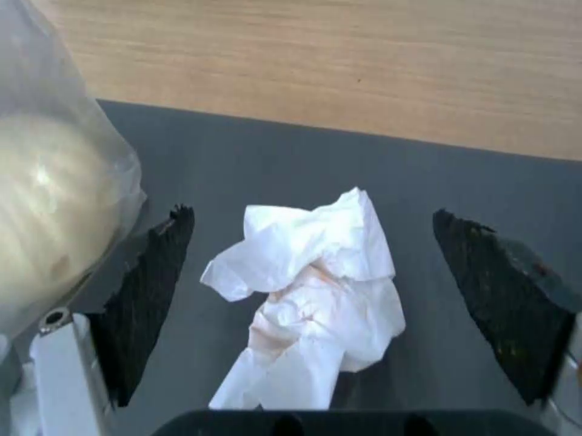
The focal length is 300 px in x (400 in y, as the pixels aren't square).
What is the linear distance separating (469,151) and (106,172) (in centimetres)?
22.4

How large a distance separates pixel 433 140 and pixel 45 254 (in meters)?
0.228

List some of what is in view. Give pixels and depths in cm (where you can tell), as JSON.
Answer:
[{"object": "clear bag", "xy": [54, 200]}, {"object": "tissue", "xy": [316, 297], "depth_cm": 12.4}]

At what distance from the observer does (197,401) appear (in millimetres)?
120

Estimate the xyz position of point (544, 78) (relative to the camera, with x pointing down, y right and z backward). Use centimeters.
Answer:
(-9.1, 22.1, -25.6)

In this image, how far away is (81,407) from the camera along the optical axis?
56 millimetres

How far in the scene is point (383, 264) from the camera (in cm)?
13.6

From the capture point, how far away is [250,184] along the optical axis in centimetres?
17.3

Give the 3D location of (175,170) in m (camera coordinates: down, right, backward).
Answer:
(-0.021, -0.070, -0.176)

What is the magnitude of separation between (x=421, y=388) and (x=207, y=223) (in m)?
0.119

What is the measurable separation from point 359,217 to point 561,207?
148mm

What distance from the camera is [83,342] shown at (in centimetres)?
6.6

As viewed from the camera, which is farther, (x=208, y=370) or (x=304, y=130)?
(x=304, y=130)

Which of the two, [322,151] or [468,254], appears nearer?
[468,254]

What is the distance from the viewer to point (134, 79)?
0.747 ft

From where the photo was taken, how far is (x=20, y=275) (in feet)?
0.375

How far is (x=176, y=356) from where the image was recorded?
0.417 feet

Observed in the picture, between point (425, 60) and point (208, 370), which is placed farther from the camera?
point (425, 60)
